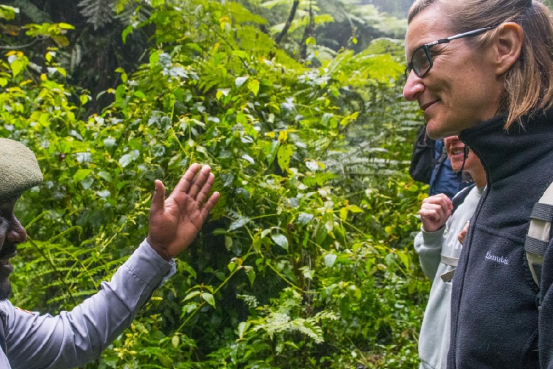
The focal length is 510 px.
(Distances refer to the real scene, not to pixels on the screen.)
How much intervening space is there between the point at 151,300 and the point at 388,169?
2654 mm

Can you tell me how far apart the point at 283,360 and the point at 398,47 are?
4.05 m

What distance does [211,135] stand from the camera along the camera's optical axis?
11.1 ft

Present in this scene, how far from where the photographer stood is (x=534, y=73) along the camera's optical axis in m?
1.37

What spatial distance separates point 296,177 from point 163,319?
134 cm

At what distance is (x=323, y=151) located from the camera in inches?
166

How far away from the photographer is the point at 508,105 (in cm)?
140

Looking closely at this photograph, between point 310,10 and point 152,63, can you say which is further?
point 310,10

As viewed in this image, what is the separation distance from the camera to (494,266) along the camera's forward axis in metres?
1.33

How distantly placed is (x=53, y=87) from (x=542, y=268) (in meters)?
3.64

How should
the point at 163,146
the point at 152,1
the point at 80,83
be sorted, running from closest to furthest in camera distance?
the point at 163,146 → the point at 152,1 → the point at 80,83

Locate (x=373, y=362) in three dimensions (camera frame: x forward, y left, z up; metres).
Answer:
(3.56, -0.66, -1.23)

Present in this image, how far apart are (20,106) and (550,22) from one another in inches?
134

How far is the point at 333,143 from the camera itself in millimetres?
4622

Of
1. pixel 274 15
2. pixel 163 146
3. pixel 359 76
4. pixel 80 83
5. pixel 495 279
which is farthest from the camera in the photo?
pixel 274 15

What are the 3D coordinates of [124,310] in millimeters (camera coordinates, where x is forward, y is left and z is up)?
(1792, 550, -455)

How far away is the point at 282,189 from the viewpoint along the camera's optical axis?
3.39 meters

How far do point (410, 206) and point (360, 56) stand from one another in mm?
1505

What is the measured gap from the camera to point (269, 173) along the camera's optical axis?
3.95 meters

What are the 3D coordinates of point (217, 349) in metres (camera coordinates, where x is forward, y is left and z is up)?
(3.43, 0.40, -1.13)

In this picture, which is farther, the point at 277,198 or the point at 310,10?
the point at 310,10

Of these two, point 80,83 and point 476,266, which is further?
point 80,83

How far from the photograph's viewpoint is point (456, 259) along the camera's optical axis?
90.1 inches
